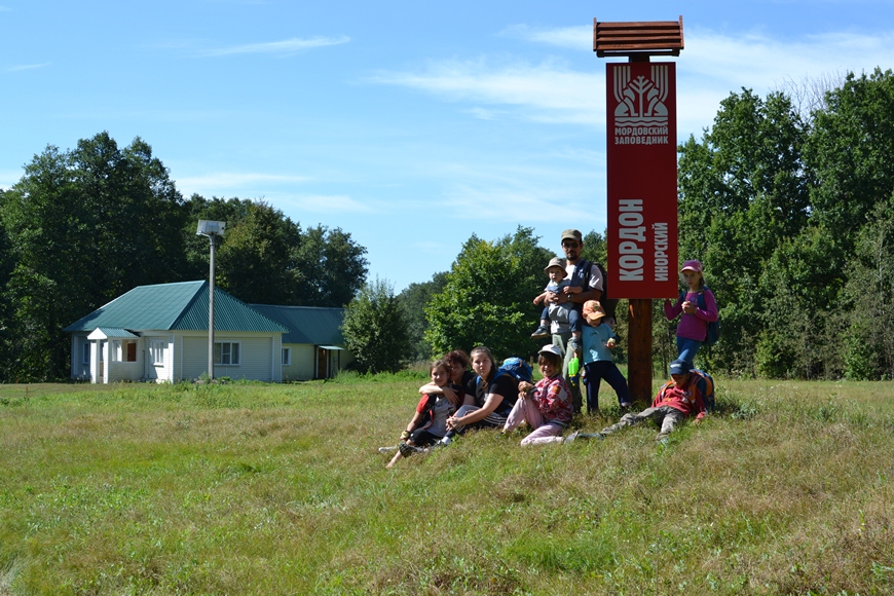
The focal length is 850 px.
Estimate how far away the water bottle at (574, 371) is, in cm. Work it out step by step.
Edge pixels: (575, 356), (572, 386)
True size ~ 32.6 cm
Size in pixels = sqrt((575 - 572)**2 + (386 - 356)**2) = 30 px
Distance = focal length * true size / size in pixels = 850 * 32.6 / 30 = 923.7 cm
